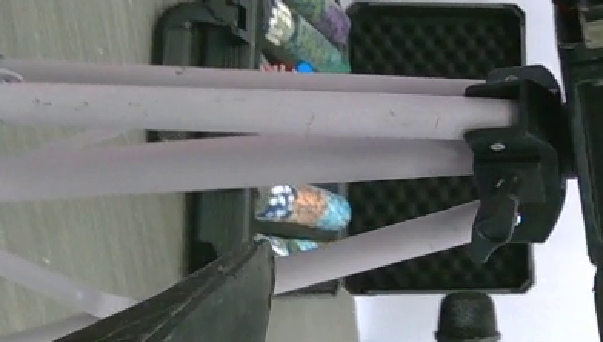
From the camera's viewpoint, the farther of the surface at column 186, row 97 and the surface at column 180, row 321 is the surface at column 186, row 97.
The camera's distance to the surface at column 217, row 99 comes out to 21.3 cm.
The surface at column 443, row 335 lies at roughly 47.7 cm from the camera.
As far as I can tell, the surface at column 577, row 168 is 18.6 cm from the camera.
Relative to the camera, the surface at column 556, row 233 sits at a depth of 79.7 cm.
The camera is separated from the surface at column 513, row 48 by 73.8 cm.
